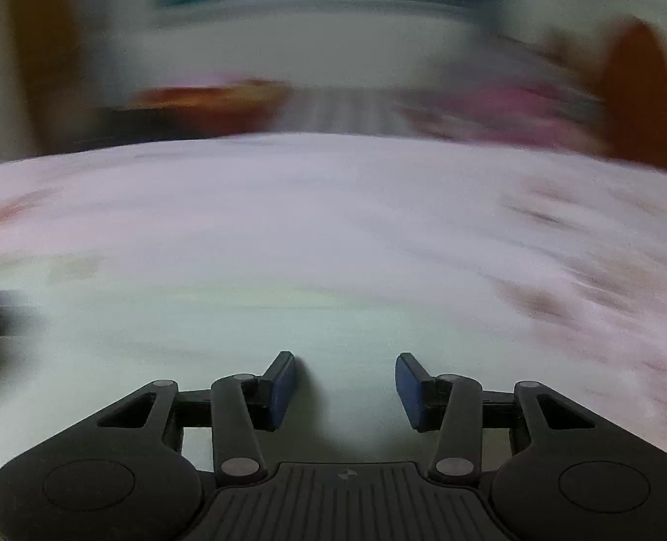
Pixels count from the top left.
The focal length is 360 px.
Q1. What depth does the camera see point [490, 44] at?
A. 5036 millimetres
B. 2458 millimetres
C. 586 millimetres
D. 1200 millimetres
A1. D. 1200 millimetres

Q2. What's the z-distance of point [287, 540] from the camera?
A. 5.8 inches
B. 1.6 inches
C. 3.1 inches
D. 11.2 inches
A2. B. 1.6 inches

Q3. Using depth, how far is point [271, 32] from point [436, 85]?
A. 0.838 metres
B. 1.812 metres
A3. A. 0.838 metres

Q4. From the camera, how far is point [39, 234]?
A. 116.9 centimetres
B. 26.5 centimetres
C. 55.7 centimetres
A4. B. 26.5 centimetres

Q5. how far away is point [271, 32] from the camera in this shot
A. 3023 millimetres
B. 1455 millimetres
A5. B. 1455 millimetres

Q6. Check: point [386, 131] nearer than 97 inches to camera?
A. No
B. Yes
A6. B. Yes

